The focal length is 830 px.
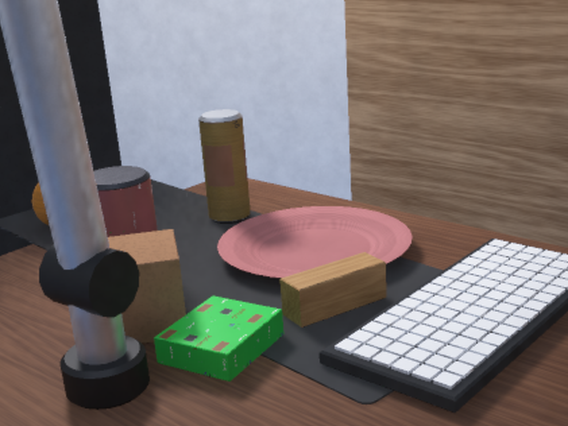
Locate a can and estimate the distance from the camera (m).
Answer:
(224, 166), 1.006 m

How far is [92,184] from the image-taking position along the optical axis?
24.24 inches

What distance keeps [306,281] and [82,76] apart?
74.1 cm

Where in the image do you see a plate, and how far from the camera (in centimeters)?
(310, 239), 95.8 centimeters

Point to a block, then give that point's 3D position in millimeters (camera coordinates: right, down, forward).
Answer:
(333, 289), at (47, 71, 769)

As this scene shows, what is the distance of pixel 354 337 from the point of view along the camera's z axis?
70.3 centimetres

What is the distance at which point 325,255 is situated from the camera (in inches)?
35.81

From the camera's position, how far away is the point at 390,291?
0.822 meters

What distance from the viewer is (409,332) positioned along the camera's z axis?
71.1 centimetres

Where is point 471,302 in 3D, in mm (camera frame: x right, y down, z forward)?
(171, 82, 750)

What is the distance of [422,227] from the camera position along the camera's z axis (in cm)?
98.7

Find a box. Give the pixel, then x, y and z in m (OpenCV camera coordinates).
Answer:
(219,337), at (-0.055, 0.106, 0.699)

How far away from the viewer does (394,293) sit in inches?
32.21

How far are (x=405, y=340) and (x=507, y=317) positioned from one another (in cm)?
10.1

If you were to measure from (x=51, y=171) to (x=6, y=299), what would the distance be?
1.059 ft

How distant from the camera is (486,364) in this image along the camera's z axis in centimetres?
65.3

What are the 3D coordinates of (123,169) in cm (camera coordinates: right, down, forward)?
(-17.3, -4.7, 89.8)
